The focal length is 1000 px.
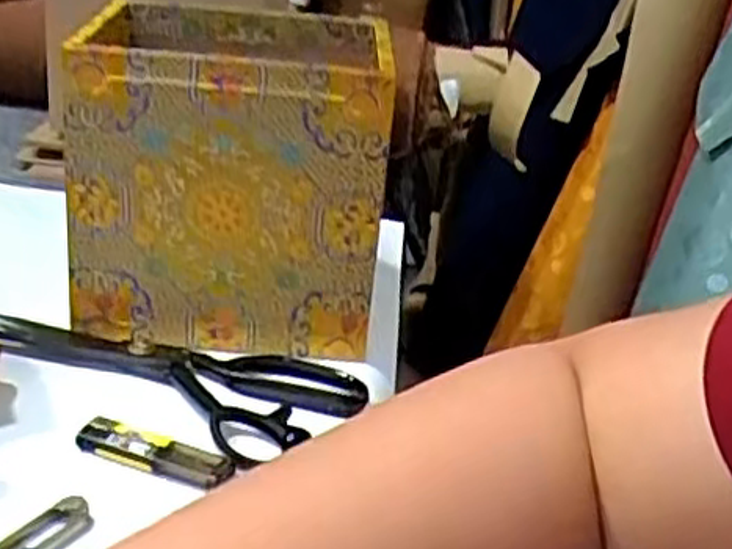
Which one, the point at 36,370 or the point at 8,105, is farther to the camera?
the point at 8,105

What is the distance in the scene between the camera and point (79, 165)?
560 mm

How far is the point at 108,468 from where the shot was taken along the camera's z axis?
50.4cm

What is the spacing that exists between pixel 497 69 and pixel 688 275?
1.916ft

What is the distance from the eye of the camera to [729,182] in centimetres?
134.3

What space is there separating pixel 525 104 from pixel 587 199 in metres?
0.69

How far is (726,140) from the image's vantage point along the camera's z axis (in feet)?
4.35

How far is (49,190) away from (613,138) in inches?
41.89

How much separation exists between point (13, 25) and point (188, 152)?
0.38 meters

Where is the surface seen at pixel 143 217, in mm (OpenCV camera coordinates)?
(-128, -33, 572)

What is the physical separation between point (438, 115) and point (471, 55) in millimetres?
67

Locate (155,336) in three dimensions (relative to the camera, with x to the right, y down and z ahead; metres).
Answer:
(-0.126, 0.037, 0.599)

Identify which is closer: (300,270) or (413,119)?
(300,270)

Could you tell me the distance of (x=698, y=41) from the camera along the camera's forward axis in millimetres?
1566

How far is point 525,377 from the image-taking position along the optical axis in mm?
377

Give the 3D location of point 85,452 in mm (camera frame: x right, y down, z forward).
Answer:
(-143, 91, 508)

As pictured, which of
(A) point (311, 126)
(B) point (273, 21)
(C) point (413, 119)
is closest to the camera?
(A) point (311, 126)

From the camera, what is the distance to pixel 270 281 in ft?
1.95

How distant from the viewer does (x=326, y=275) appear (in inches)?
23.14

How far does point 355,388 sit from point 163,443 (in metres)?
0.12

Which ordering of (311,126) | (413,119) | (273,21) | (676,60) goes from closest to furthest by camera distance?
(311,126) → (273,21) → (413,119) → (676,60)

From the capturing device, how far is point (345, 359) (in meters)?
0.61

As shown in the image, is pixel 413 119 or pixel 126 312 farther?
pixel 413 119
